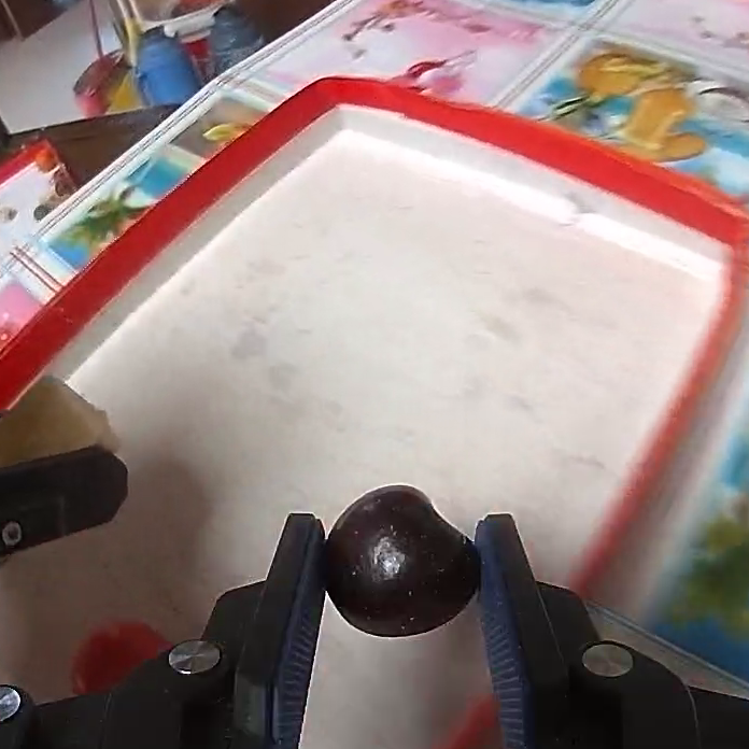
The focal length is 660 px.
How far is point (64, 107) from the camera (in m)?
2.062
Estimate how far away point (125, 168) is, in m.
0.300
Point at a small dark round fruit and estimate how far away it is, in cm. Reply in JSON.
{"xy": [399, 573], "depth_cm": 10.5}
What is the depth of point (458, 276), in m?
0.229
